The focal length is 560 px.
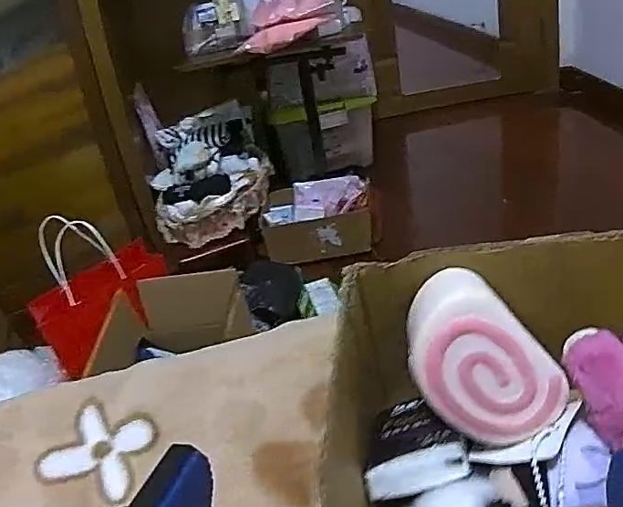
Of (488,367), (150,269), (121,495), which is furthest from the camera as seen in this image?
(150,269)

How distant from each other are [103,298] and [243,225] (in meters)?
0.468

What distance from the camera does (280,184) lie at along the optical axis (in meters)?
1.525

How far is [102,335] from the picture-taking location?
2.453 ft

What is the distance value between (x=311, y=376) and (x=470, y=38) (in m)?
1.866

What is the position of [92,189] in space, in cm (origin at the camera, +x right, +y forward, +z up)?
(-53.5, 129.2, 15.9)

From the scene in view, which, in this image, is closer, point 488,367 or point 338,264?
point 488,367

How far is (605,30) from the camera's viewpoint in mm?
1693

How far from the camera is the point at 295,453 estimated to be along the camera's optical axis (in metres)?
0.318

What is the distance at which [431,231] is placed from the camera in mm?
1356

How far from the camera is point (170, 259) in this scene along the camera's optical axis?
1.256 m

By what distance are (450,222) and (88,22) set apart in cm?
97.4

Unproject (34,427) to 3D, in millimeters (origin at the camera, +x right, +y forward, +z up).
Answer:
(-220, 384, -126)

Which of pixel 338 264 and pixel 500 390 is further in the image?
pixel 338 264

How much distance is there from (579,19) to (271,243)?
150.3 centimetres

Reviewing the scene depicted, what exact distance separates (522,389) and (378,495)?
0.259 ft

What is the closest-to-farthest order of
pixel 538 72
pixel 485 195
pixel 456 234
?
pixel 456 234
pixel 485 195
pixel 538 72

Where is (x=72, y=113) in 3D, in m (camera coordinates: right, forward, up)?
(-0.565, 1.207, 0.327)

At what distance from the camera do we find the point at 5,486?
1.112ft

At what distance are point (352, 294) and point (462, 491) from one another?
0.102 m

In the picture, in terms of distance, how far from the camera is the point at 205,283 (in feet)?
2.696

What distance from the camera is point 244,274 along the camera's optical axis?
1123 mm

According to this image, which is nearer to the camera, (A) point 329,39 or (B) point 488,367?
(B) point 488,367
